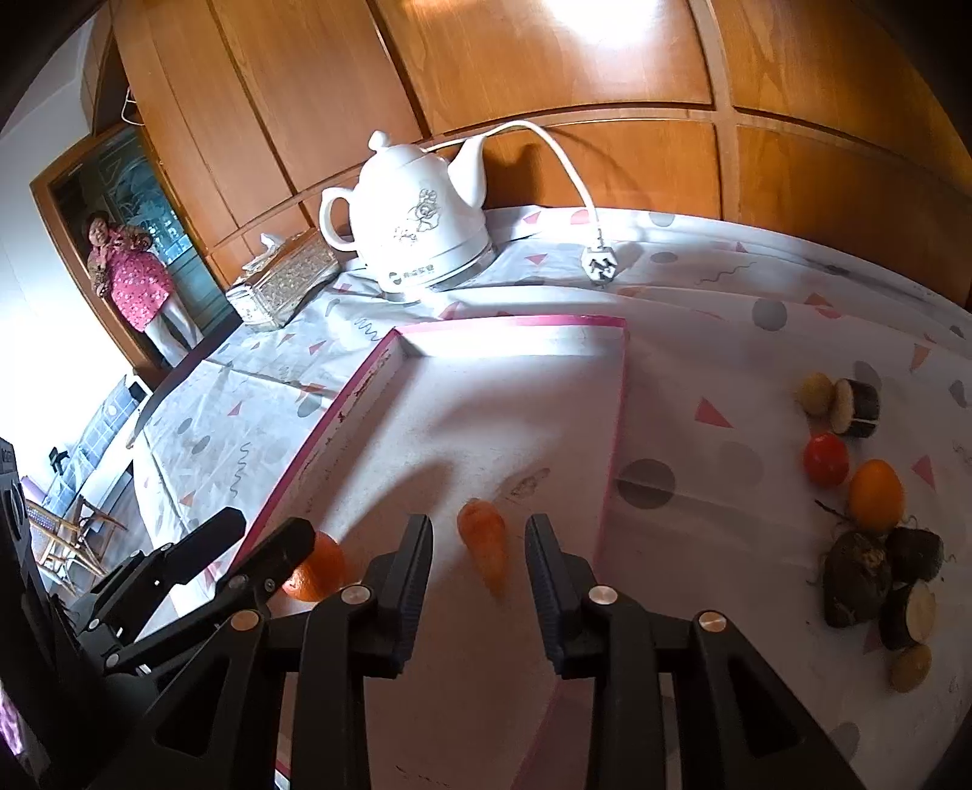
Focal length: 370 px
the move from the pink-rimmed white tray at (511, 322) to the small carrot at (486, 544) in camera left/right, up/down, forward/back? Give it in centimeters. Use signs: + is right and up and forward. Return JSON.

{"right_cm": -2, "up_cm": -13, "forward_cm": -9}

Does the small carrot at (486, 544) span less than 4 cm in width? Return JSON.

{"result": true}

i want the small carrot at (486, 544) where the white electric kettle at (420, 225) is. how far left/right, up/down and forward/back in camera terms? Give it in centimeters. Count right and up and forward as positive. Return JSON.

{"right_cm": -6, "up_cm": 26, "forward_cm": 17}

